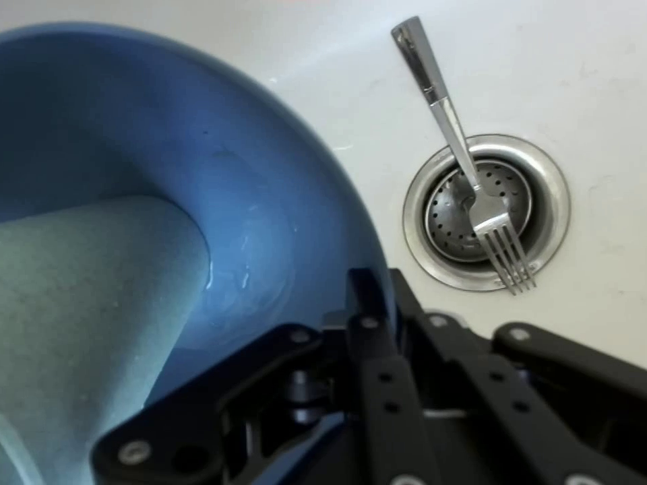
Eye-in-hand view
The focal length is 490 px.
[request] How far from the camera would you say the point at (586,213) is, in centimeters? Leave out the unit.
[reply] 36.3
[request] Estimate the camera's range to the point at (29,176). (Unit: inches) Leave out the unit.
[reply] 7.3
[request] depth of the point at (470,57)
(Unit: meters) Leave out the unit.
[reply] 0.336
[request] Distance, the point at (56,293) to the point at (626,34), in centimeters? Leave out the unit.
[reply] 35.9
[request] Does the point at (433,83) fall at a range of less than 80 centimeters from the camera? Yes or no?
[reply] yes
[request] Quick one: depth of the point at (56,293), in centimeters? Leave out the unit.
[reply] 11.3
